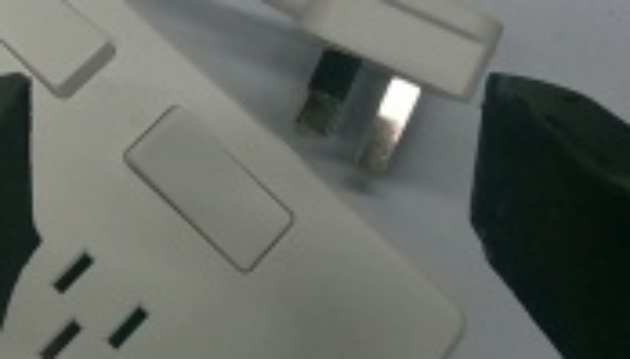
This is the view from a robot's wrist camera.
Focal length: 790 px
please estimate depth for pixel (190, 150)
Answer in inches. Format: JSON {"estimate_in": 5.4}
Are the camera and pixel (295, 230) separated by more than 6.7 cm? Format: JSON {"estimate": true}
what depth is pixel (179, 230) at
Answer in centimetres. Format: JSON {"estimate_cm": 13.5}
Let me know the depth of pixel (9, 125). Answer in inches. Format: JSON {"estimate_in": 3.3}
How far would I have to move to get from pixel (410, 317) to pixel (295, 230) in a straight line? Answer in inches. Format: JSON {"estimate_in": 0.9}
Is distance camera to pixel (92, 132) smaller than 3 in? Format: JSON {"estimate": false}
